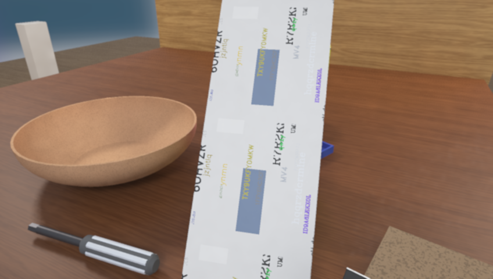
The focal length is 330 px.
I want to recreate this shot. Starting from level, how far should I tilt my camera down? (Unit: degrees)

26 deg.

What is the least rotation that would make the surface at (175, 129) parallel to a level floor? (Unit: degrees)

40 deg.

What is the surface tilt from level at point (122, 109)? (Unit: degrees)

64 deg.

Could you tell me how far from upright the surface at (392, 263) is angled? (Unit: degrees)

90 deg.

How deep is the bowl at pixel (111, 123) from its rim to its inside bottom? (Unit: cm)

5.4 centimetres.

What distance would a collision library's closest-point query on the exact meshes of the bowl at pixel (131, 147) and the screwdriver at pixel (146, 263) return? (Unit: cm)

4.5 centimetres.

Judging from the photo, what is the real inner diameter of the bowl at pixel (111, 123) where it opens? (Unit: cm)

21.0 centimetres.

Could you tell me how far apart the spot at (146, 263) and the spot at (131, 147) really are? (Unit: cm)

24.1 centimetres.

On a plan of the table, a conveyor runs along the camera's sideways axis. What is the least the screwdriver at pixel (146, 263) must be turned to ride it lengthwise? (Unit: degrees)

20 deg.

